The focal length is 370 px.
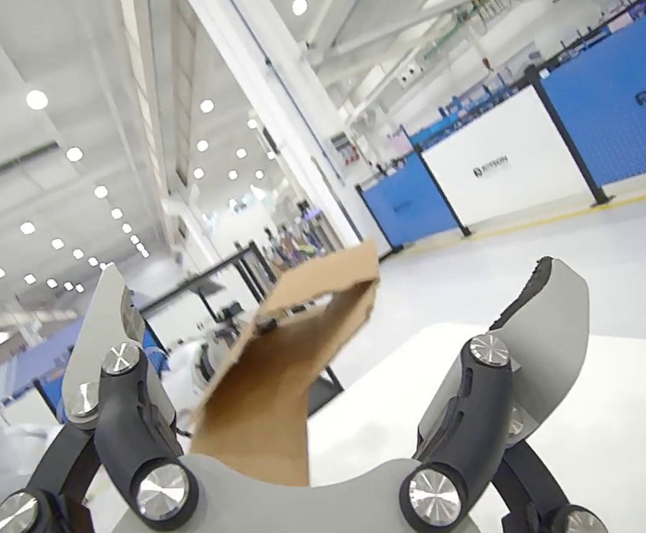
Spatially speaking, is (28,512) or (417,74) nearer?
(28,512)

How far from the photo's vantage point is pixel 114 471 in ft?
0.21

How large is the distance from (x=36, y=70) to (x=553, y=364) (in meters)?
4.46

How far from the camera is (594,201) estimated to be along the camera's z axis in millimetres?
2892

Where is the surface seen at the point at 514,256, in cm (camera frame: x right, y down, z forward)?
(146.2, -6.9, 285.4)

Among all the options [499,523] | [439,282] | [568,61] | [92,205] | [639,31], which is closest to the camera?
[499,523]

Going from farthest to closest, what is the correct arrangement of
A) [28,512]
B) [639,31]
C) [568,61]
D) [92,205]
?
1. [92,205]
2. [568,61]
3. [639,31]
4. [28,512]

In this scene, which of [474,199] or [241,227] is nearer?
[474,199]

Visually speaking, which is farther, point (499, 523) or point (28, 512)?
point (499, 523)

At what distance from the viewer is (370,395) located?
70.1cm

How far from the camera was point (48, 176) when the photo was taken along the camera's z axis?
14.254 feet

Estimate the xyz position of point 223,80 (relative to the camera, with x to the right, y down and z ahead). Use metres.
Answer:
(-1.337, -2.371, 4.472)

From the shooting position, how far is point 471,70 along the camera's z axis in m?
4.93

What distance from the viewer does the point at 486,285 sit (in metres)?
2.68

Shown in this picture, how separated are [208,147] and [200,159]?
0.22 metres

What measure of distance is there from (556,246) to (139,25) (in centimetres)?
386.5

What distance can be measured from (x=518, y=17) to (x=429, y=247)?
305.8 cm

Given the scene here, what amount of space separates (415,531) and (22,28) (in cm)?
413.5

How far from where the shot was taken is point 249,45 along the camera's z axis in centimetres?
297.8

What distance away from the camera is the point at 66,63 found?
10.596 ft

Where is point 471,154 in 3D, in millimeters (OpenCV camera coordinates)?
(1425, -1102, 3568)

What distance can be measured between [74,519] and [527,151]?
3730 mm

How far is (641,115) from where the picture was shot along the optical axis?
235.2 centimetres
